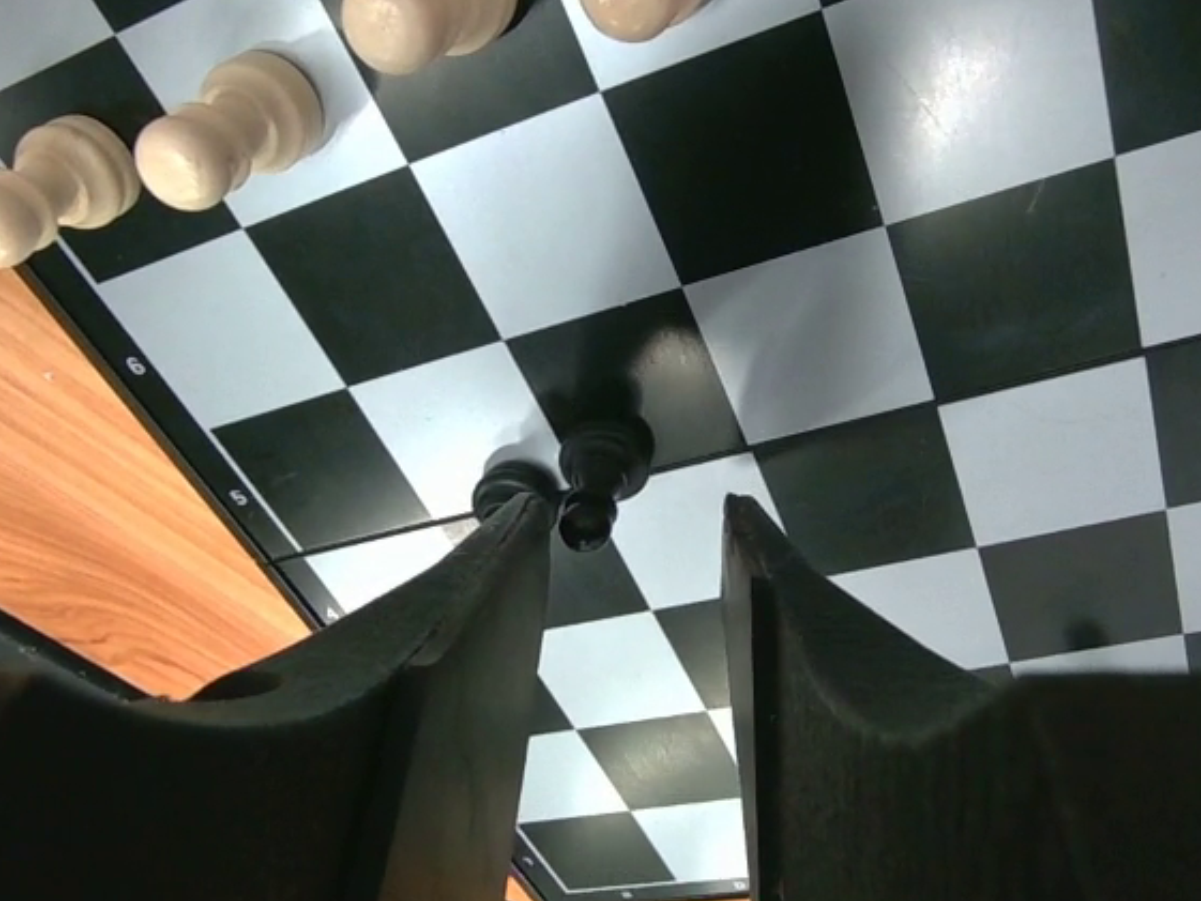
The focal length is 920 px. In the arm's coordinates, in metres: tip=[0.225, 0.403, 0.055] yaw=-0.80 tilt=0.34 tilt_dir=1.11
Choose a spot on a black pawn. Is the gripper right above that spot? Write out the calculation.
Black pawn: at (606, 452)
Spot straight below the gripper: (639, 489)
Gap right in the image ≈ -0.006 m
Gap up in the image ≈ 0.006 m
Image right, in the arm's axes = (cos(yaw), sin(yaw)) = (cos(-0.80), sin(-0.80)) = (0.697, -0.717)
Image up, in the arm's axes = (-sin(yaw), cos(yaw)) = (0.717, 0.697)
Move = gap right · image right + gap up · image up = -0.006 · (0.697, -0.717) + 0.006 · (0.717, 0.697) = (0.000, 0.008) m
New position = tip + move = (0.225, 0.403) + (0.000, 0.008) = (0.225, 0.411) m
Length of the move = √(0.000² + 0.008²) = 0.008 m
Lined up (within 0.02 m)? 0.008 < 0.02, so yes
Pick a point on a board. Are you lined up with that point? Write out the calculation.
Board: at (1047, 238)
Spot straight below the gripper: (639, 489)
Gap right in the image ≈ 0.059 m
Gap up in the image ≈ 0.045 m
Image right, in the arm's axes = (cos(yaw), sin(yaw)) = (cos(-0.80), sin(-0.80)) = (0.697, -0.717)
Image up, in the arm's axes = (-sin(yaw), cos(yaw)) = (0.717, 0.697)
Move = gap right · image right + gap up · image up = 0.059 · (0.697, -0.717) + 0.045 · (0.717, 0.697) = (0.073, -0.011) m
New position = tip + move = (0.225, 0.403) + (0.073, -0.011) = (0.298, 0.392) m
Length of the move = √(0.073² + (-0.011)²) = 0.074 m
Lined up (within 0.02 m)? 0.074 ≥ 0.02, so no
